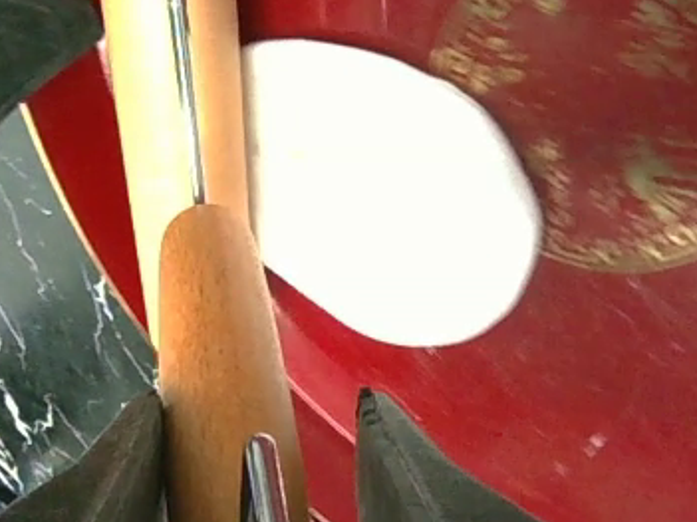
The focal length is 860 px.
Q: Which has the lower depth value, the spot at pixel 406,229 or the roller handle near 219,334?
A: The nearer one is the roller handle near 219,334.
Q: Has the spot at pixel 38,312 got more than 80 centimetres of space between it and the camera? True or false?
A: false
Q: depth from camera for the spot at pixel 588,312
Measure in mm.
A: Looks like 201 millimetres.
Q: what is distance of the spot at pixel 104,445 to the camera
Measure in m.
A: Roughly 0.111 metres.
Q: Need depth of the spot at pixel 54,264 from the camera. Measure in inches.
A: Somewhere near 12.9 inches.
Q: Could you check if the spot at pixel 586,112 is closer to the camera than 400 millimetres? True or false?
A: true
